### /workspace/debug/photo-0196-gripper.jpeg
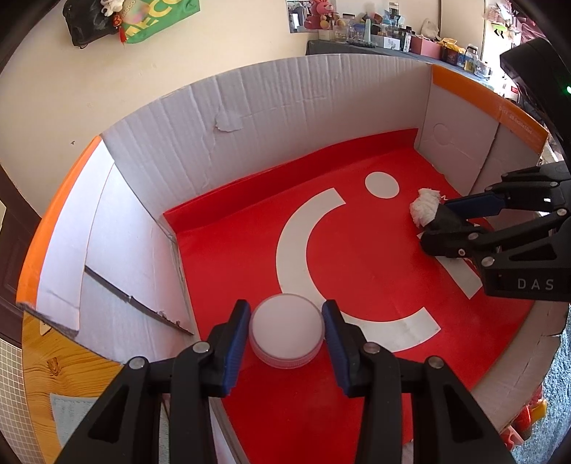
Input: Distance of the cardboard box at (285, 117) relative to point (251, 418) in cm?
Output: 20.2
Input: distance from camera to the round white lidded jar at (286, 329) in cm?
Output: 9.8
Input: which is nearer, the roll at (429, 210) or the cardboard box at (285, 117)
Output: roll
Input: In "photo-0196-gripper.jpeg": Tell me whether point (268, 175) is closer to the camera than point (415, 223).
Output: No
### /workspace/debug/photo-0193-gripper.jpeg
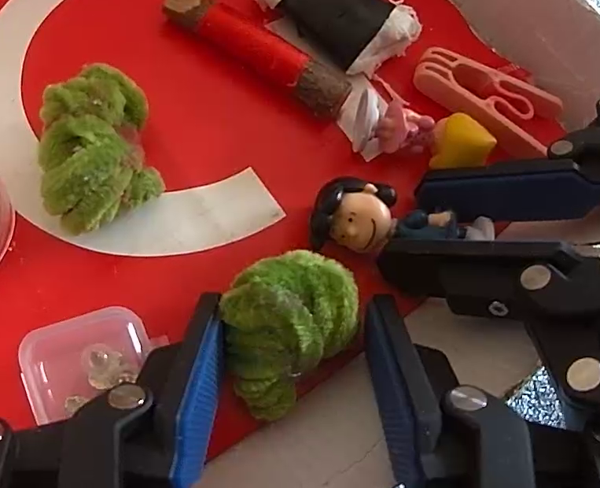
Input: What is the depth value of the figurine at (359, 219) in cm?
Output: 13.7
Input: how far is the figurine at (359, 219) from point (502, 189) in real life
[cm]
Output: 4.2
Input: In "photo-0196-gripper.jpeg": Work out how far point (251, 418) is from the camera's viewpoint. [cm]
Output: 9.0
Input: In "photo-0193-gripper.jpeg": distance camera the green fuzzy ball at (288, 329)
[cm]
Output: 10.7
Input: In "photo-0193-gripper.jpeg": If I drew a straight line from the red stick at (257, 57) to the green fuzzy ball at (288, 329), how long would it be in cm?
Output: 9.1
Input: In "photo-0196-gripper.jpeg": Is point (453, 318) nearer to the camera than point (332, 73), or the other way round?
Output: point (453, 318)
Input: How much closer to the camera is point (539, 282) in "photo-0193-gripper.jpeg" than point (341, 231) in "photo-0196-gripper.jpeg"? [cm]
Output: 6.1
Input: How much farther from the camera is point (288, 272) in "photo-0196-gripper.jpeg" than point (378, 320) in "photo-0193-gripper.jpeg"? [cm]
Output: 3.1
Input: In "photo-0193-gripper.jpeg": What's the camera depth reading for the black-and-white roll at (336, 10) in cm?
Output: 15.2
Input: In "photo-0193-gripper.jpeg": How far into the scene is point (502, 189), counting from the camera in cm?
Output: 12.9
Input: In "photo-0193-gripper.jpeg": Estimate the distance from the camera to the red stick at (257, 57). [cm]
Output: 15.0
